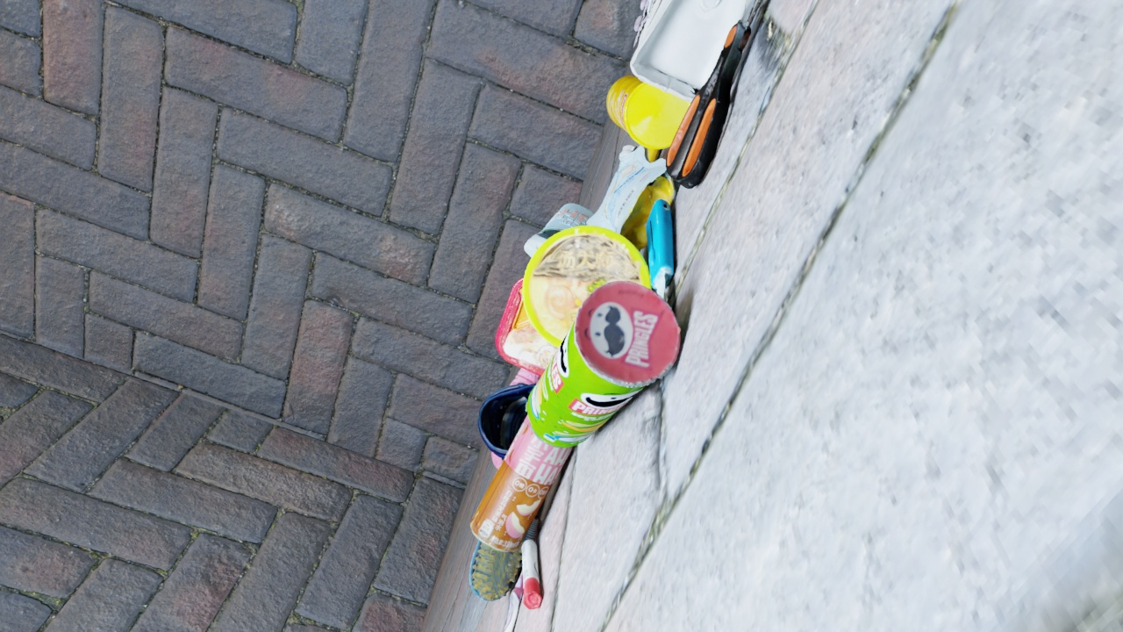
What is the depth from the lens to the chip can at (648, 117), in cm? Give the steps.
Opposite edges: (606, 97), (678, 129)
Physical size across the line of sight ~ 9.1 cm
Size in pixels = sqrt((678 - 606)**2 + (129 - 97)**2) = 79 px
Focal length ~ 810 px
Distance = focal length * physical size / size in pixels = 810 * 9.1 / 79 = 93.3 cm
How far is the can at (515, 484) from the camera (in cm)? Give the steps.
Opposite edges: (544, 441), (487, 545)
Physical size across the line of sight ~ 12.3 cm
Size in pixels = sqrt((544 - 487)**2 + (545 - 441)**2) = 119 px
Distance = focal length * physical size / size in pixels = 810 * 12.3 / 119 = 83.7 cm
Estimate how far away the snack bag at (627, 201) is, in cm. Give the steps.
Opposite edges: (643, 147), (604, 228)
Physical size across the line of sight ~ 9.5 cm
Size in pixels = sqrt((643 - 604)**2 + (228 - 147)**2) = 90 px
Distance = focal length * physical size / size in pixels = 810 * 9.5 / 90 = 85.5 cm
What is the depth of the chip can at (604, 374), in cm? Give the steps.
Opposite edges: (658, 296), (543, 441)
Physical size across the line of sight ~ 14.4 cm
Size in pixels = sqrt((658 - 543)**2 + (441 - 296)**2) = 185 px
Distance = focal length * physical size / size in pixels = 810 * 14.4 / 185 = 63.0 cm
